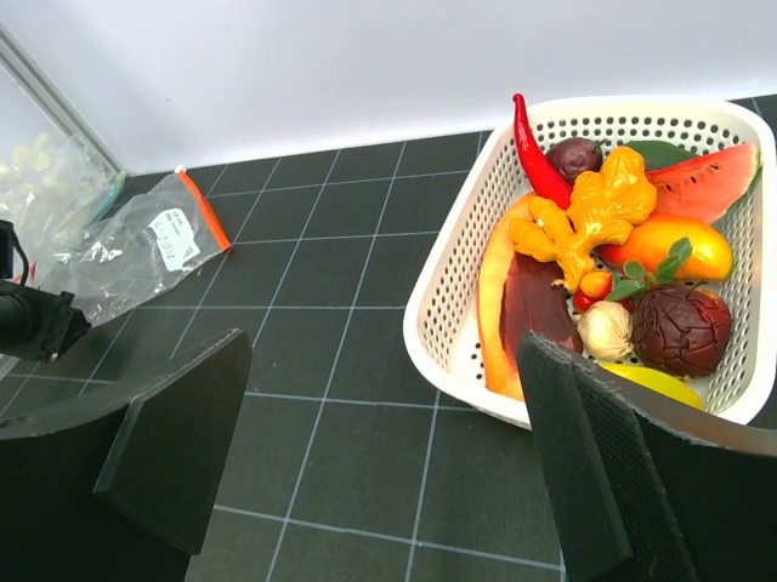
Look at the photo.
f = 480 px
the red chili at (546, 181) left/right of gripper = right
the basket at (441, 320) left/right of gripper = right
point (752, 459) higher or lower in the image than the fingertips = lower
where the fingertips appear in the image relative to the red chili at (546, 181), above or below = below
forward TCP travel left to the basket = 161 millimetres
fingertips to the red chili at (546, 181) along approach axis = 295 millimetres
